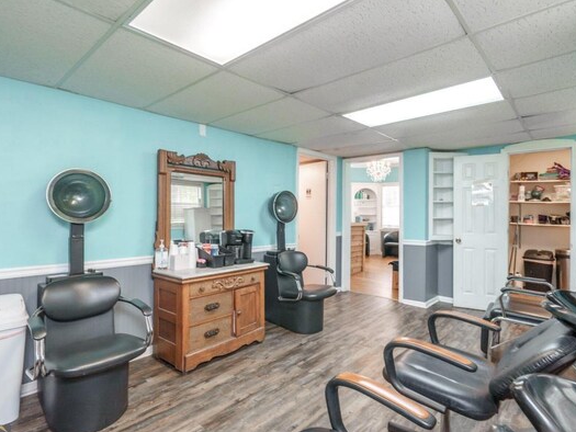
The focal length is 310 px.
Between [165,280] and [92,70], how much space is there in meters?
1.71

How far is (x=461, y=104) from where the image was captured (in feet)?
9.22

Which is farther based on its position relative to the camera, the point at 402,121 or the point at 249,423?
the point at 402,121

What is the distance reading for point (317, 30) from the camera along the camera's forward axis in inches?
64.8

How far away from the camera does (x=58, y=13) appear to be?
1.54 metres

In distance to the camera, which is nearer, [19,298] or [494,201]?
[19,298]

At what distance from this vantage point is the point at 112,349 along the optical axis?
6.48 ft

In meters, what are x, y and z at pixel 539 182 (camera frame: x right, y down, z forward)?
(4.17, -0.55, 5.10)

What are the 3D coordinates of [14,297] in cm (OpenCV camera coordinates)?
(-186, 56, 215)

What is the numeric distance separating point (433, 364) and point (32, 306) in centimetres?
283

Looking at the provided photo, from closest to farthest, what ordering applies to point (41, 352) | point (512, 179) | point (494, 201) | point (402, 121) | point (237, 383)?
point (41, 352)
point (237, 383)
point (402, 121)
point (494, 201)
point (512, 179)

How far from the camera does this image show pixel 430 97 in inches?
105

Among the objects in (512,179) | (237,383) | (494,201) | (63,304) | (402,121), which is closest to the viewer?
(63,304)

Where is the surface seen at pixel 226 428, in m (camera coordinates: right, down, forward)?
(-0.39, 1.34, 1.98)

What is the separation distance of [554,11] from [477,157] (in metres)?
3.24

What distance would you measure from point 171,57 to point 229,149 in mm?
1744

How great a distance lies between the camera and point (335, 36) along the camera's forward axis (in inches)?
67.2

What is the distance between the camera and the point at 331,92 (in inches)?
97.7

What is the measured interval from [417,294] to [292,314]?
7.10 ft

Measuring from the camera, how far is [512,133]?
3669mm

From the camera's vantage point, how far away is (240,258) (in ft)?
11.0

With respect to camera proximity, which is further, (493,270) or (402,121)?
(493,270)

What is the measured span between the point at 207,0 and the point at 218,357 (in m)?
2.74
